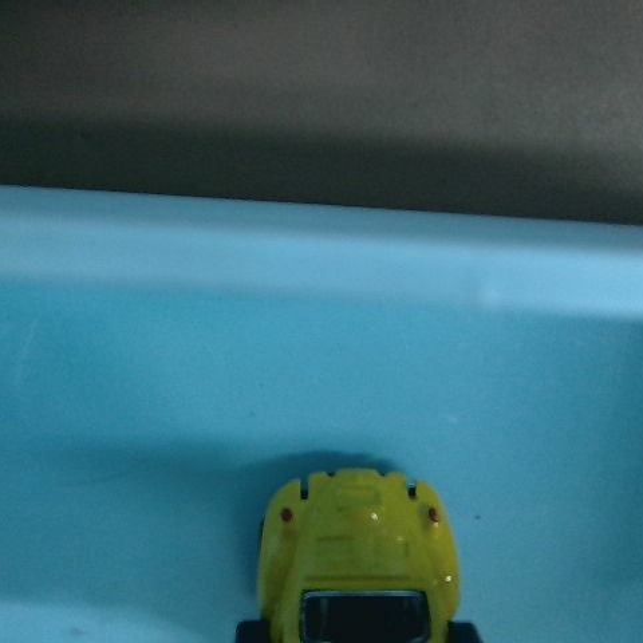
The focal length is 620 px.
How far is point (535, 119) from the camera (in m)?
0.134
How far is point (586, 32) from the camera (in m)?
0.129
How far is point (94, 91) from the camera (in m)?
0.131
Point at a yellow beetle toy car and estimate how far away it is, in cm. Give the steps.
Position in the image: (359, 565)
Opposite edges: (260, 555), (456, 555)
Apparent size = 456 - 260 = 196 px
True size ≈ 4.4 cm
Distance = focal length * true size / apparent size = 620 * 4.4 / 196 = 13.9 cm
